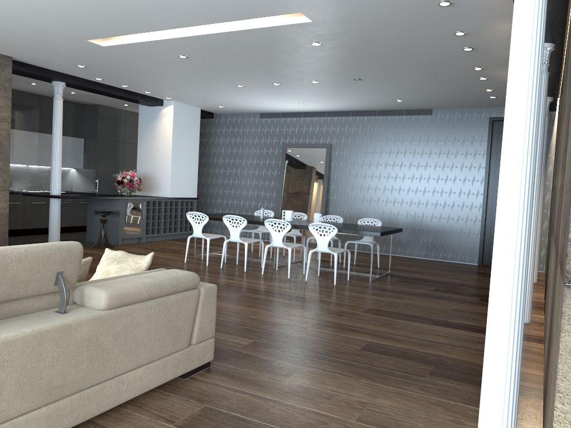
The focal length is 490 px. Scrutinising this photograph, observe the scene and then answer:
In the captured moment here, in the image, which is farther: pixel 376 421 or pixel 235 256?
pixel 235 256

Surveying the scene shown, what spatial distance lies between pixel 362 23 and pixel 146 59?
11.2 feet

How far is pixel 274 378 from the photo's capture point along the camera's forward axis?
3.33 meters

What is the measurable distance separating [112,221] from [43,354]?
766 centimetres

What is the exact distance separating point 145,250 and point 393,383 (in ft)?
21.6

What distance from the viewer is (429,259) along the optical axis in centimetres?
983

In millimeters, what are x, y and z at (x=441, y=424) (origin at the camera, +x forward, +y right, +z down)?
(2786, 878, 1189)

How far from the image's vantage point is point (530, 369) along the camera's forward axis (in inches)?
149

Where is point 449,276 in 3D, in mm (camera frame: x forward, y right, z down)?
(7915, 2620, 1004)

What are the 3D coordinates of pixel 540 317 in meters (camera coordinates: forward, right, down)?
(5.49, 2.82, 1.15)

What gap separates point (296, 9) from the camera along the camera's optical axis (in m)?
4.74

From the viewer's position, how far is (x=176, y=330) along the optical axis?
309cm

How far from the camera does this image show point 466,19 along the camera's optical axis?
4761 mm

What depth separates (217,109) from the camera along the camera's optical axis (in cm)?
1142

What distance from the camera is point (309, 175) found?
11.0 metres

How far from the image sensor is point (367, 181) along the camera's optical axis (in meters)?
10.5

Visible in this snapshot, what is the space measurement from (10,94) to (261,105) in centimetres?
477

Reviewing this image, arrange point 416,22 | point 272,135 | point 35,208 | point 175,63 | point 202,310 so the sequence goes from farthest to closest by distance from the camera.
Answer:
point 272,135 → point 35,208 → point 175,63 → point 416,22 → point 202,310

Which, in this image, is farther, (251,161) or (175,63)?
(251,161)

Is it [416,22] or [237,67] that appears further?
[237,67]

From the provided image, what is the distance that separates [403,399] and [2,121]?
22.7ft

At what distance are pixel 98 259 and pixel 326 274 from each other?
141 inches

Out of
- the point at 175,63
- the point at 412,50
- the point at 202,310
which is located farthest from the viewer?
the point at 175,63
